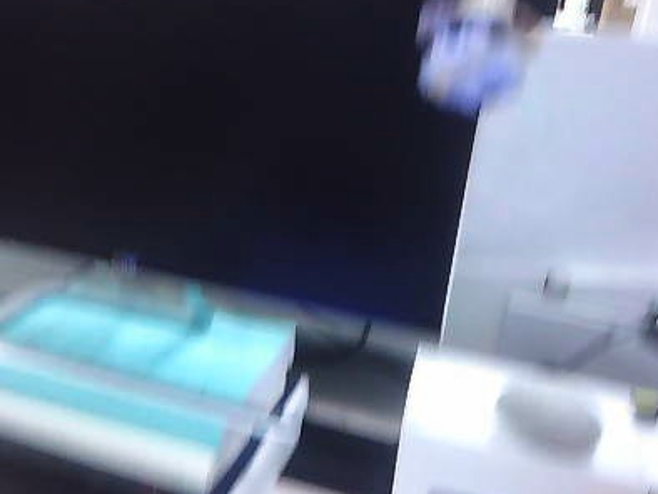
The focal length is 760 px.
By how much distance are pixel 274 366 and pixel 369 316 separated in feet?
0.490

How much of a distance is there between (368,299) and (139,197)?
0.200 metres

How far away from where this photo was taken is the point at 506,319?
70.8cm

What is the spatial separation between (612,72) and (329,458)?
452mm

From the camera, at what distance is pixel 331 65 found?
52.3cm

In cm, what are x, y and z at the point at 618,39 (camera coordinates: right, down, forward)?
(27.0, -19.5, 72.9)

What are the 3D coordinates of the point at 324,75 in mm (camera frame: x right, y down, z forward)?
(-3, -119, 527)

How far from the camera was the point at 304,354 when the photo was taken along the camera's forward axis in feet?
2.640

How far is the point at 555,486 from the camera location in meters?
0.563

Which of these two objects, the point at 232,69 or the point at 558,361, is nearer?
the point at 232,69

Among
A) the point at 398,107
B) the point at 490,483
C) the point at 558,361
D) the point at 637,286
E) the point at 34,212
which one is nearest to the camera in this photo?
the point at 398,107

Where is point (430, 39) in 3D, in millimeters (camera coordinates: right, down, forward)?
(65, -134, 493)

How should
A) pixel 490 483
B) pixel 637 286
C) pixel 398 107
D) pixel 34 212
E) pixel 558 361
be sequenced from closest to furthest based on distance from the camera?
pixel 398 107
pixel 490 483
pixel 34 212
pixel 558 361
pixel 637 286

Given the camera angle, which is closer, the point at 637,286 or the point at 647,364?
the point at 647,364

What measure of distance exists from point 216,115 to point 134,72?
7.3 centimetres

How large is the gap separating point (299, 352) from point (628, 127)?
1.294ft

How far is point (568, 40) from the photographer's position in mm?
738

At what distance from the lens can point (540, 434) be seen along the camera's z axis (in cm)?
55.8

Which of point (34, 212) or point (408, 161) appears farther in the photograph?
point (34, 212)

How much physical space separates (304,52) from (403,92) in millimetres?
74

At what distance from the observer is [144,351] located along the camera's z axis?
675 millimetres

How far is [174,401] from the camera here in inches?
23.79

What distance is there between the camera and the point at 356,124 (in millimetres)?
532
